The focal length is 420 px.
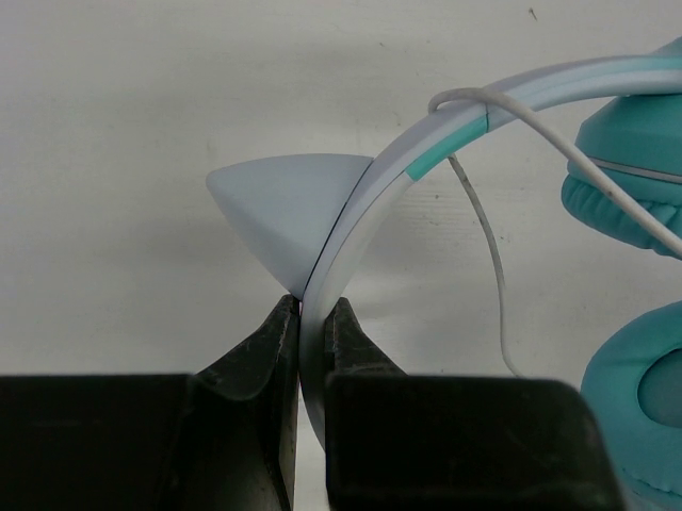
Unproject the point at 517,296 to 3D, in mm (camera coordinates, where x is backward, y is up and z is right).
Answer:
(-335, -30, 148)

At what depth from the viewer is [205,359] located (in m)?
0.305

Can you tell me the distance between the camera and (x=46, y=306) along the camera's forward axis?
0.945 feet

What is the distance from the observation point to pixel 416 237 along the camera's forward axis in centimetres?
32.1

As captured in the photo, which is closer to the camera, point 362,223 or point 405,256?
point 362,223

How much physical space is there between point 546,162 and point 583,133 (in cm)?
24.3

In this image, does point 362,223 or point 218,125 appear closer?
point 362,223

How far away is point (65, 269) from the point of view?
288mm

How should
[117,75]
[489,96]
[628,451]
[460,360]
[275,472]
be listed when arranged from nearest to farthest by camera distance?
[275,472] → [489,96] → [628,451] → [117,75] → [460,360]

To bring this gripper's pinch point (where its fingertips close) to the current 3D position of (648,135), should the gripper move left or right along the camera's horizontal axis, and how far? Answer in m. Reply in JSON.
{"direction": "right", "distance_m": 0.080}

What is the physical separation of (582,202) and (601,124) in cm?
2.1

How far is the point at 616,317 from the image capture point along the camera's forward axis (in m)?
0.348

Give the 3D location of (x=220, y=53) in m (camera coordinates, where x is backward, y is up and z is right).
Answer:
(-0.294, 0.146, -0.080)

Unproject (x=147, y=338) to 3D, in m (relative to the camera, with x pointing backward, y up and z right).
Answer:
(-0.299, -0.056, -0.133)

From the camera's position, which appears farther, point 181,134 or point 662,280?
point 662,280

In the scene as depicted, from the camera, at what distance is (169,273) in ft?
0.978

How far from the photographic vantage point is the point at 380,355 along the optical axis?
95 mm

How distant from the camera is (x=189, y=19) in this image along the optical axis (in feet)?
0.951

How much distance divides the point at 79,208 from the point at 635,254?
0.435 meters

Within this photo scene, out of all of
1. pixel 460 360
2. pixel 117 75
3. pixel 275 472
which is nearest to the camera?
pixel 275 472

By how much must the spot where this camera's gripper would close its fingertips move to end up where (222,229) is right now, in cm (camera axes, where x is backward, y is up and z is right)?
(-15.2, 3.8, -7.4)

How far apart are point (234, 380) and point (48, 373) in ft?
0.939

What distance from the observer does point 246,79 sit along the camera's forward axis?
0.297 m

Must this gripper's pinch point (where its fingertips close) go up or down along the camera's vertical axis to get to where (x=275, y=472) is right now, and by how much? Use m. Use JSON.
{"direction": "down", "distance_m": 0.019}

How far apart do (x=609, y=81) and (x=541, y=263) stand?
267 mm

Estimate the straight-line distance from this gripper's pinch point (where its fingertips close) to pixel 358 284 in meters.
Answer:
0.169

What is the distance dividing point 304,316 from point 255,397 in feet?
0.201
